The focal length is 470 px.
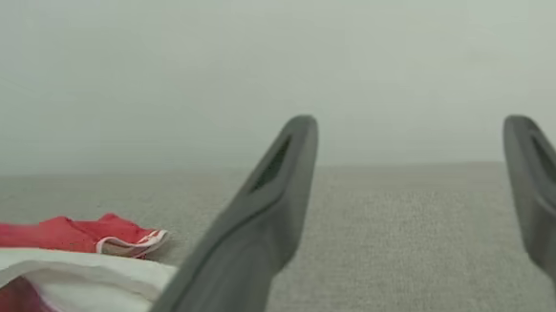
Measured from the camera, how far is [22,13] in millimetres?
665

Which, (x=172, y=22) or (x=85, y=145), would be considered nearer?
(x=172, y=22)

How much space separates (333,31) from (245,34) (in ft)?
0.372

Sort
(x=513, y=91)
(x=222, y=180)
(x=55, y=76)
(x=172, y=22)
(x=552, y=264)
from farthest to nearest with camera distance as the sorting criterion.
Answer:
1. (x=55, y=76)
2. (x=172, y=22)
3. (x=513, y=91)
4. (x=222, y=180)
5. (x=552, y=264)

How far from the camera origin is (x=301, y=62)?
61.6cm

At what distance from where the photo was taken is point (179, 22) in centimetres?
62.5

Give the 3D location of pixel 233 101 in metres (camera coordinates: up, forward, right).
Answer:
(0.074, 0.660, -0.057)

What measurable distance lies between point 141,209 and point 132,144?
291 mm

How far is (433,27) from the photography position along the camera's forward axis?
1.827 feet

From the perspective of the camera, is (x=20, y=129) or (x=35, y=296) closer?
(x=35, y=296)

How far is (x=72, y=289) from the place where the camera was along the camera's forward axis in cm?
25.6

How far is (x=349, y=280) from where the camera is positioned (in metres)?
0.322

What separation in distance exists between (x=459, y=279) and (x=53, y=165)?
0.632 meters

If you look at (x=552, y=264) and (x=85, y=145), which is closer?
(x=552, y=264)

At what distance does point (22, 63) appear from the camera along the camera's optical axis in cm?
69.9

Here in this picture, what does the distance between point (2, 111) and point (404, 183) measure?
0.581 metres

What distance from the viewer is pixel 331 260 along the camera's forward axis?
1.124 feet

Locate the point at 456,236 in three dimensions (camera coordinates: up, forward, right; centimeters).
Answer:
(-6.3, 34.5, 13.5)

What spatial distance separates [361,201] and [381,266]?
88 mm

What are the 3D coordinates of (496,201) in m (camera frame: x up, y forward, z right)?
(-0.042, 0.378, 0.185)

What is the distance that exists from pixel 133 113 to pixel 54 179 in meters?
0.183

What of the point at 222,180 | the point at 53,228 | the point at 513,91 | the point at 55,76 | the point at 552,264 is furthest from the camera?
the point at 55,76

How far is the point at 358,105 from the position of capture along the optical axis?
2.054 feet
